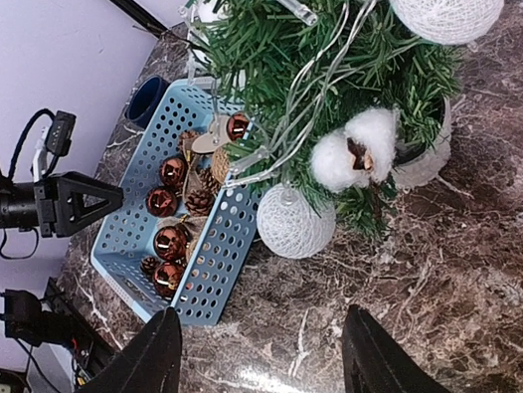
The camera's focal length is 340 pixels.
**If you faced the camera, which of your ears, left or right, would be farther from the round whitish pot near column 427, row 159?**
right

**If I push the cotton tuft near column 354, row 154 from its right side, will it move toward the centre or away from the centre of the photo?**
toward the centre

